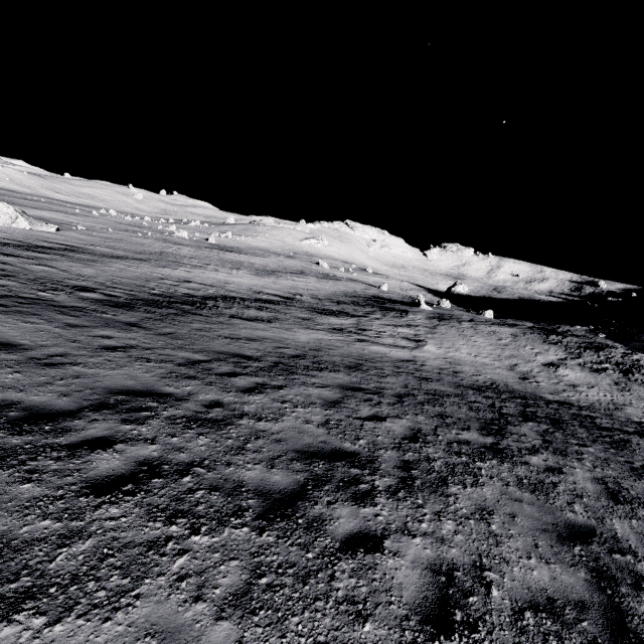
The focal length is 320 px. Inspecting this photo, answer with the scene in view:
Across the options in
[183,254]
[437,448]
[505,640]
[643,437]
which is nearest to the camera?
[505,640]

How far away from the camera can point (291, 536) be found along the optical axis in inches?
155

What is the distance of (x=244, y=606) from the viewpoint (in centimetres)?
302

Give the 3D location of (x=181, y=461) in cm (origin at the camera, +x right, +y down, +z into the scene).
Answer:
(-212, 211, 487)

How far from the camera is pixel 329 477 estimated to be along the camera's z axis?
17.4ft

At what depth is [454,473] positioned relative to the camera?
20.7ft

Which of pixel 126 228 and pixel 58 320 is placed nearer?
pixel 58 320

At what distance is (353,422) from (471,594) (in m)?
4.09

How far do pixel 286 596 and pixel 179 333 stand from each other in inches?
398

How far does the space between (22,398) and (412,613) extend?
22.0 ft

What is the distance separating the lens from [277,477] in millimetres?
4992

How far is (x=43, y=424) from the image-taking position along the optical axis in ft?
16.4

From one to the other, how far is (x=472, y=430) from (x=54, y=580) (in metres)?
8.74

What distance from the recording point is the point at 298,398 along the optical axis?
826 centimetres

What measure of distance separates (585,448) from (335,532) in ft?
29.0

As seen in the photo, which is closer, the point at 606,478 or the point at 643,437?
the point at 606,478

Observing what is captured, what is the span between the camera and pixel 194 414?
635 cm

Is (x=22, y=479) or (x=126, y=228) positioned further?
(x=126, y=228)

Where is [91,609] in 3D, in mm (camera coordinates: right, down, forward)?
(-1955, 2433, 2727)

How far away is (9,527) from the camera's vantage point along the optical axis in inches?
129

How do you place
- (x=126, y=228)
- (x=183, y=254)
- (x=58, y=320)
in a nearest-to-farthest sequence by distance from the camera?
(x=58, y=320) → (x=183, y=254) → (x=126, y=228)

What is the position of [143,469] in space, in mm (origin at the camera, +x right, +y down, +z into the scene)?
(-2505, 2067, 4516)

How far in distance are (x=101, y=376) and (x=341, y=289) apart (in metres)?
36.1
